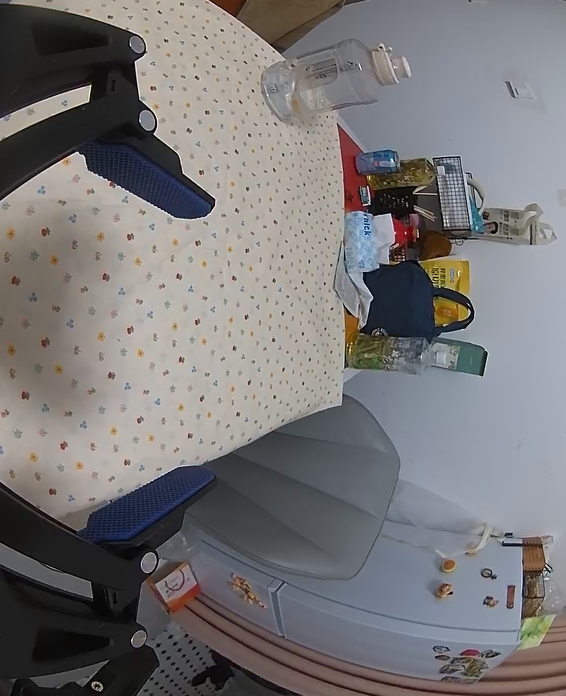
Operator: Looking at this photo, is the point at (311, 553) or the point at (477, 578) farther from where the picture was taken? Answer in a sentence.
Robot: Ranking the point at (311, 553) and the point at (477, 578) by depth, the farther comes out as the point at (477, 578).
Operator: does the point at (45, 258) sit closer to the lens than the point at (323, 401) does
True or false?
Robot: true
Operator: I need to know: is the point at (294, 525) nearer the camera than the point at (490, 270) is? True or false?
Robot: true
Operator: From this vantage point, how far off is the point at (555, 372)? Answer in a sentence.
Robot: The estimated depth of the point at (555, 372) from the camera is 76.9 centimetres.
